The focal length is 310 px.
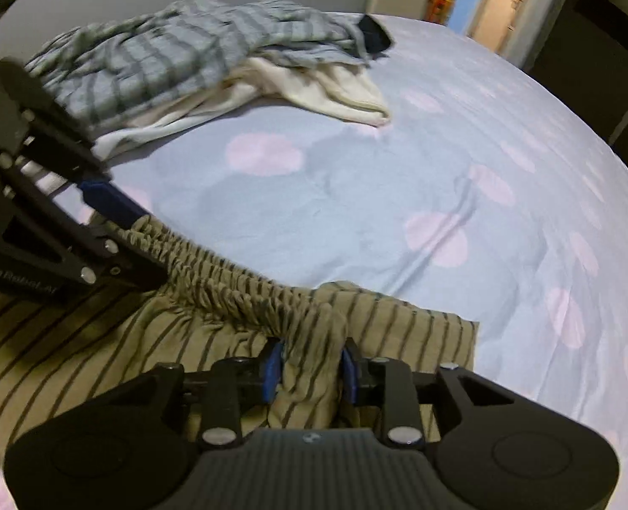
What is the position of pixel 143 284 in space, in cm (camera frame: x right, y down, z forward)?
(-8.8, 1.5, 14.5)

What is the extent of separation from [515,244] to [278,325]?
26.4cm

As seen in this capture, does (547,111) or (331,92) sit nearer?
(331,92)

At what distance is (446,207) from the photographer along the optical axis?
280 millimetres

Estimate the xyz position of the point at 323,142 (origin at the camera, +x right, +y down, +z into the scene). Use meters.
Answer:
(0.010, -0.113, 0.302)

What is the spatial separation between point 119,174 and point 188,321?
182 millimetres

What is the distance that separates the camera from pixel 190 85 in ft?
0.80

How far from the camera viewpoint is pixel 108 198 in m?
0.14

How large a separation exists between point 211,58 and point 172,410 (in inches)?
11.56

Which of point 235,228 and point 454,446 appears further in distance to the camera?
point 235,228

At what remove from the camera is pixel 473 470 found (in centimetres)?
4.0

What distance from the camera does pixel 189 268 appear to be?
15.4cm

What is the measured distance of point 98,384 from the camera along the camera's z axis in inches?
4.96

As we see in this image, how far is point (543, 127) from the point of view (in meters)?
0.52

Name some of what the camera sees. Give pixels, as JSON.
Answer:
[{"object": "doorway", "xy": [499, 11]}]

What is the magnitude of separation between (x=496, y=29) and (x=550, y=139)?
2012 millimetres

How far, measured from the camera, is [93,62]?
0.23m

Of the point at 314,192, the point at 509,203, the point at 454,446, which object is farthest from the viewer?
the point at 509,203
